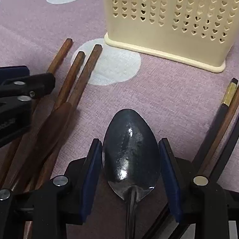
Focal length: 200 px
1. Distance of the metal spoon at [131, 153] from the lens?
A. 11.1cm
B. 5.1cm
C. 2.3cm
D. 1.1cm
A
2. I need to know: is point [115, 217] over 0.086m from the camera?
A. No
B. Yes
B
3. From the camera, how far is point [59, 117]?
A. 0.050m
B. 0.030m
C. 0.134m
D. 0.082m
C
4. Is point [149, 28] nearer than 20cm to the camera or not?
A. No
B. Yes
B
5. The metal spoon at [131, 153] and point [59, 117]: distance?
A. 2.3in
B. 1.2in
A
